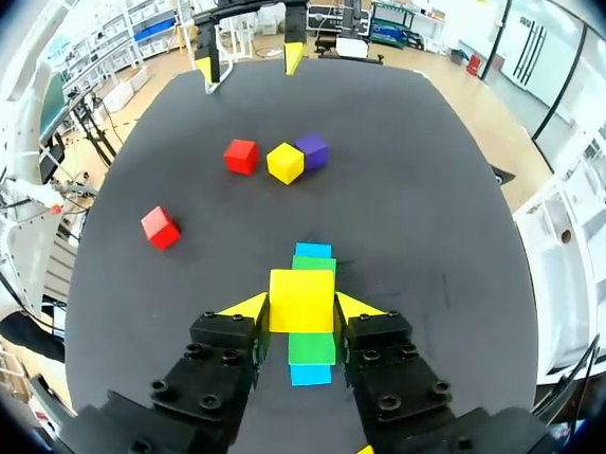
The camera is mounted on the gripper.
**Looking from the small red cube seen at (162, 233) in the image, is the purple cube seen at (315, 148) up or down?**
Up

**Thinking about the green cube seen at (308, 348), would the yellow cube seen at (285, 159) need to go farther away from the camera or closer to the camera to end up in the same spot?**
Closer

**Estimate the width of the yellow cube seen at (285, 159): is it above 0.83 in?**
Yes

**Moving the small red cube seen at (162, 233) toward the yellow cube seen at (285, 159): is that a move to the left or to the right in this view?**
Right

